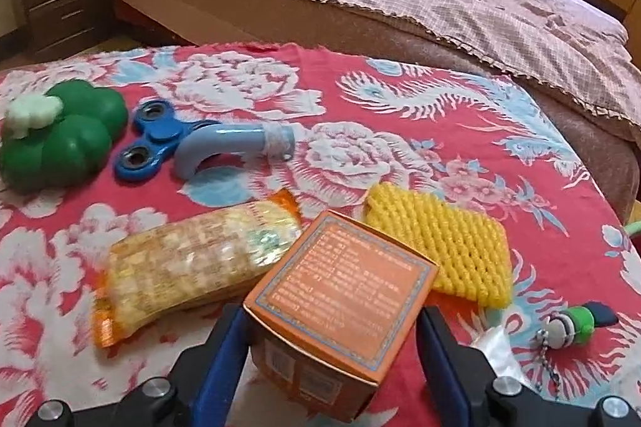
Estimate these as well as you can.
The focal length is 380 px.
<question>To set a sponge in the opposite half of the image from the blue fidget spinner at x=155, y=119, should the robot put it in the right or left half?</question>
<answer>right</answer>
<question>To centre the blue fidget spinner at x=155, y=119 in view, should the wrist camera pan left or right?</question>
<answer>left</answer>
